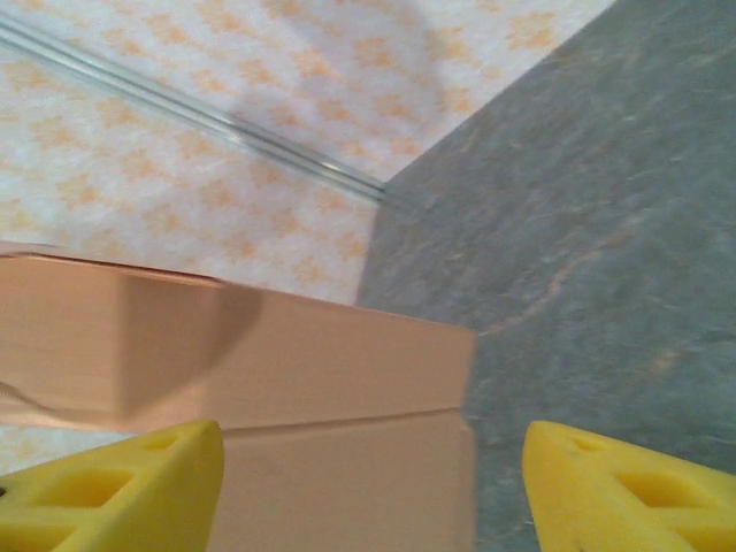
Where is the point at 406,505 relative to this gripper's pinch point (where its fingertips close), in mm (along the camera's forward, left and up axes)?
(97, -14, -64)

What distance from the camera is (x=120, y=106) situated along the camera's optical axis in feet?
2.317

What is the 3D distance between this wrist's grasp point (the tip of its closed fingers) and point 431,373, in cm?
11.1

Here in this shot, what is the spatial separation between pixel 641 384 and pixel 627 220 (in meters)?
0.120

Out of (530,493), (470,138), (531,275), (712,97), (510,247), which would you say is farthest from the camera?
(470,138)

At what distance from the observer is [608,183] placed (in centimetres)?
35.5

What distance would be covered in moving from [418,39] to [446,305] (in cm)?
30.9

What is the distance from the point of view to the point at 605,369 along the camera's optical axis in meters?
0.305

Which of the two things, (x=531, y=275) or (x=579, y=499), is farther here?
(x=531, y=275)

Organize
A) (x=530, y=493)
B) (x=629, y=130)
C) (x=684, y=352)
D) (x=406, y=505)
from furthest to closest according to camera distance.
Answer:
(x=629, y=130), (x=684, y=352), (x=406, y=505), (x=530, y=493)

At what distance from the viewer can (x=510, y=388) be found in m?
0.381

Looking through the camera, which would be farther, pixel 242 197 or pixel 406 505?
pixel 242 197

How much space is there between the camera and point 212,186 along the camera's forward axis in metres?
0.746

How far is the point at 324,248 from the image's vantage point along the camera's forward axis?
813 mm

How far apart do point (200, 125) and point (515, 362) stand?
0.634 metres

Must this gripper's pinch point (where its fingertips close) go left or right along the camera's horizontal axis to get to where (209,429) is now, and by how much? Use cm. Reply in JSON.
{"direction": "left", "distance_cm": 3.2}

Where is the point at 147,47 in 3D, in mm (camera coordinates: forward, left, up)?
(640, 323, 323)

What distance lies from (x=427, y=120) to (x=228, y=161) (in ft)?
1.135

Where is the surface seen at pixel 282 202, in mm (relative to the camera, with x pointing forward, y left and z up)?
(793, 159, 122)

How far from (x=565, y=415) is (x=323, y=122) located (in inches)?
22.31

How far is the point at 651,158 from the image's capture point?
1.069 feet

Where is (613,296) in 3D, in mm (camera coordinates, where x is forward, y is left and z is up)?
(318, -171, -17)

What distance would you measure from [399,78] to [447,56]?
0.077 meters

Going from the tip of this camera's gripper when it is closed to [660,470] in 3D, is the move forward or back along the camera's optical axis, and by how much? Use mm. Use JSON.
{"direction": "back", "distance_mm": 23}

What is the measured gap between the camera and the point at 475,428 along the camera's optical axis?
0.405m

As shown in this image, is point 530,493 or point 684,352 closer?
point 530,493

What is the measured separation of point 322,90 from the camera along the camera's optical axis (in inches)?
25.26
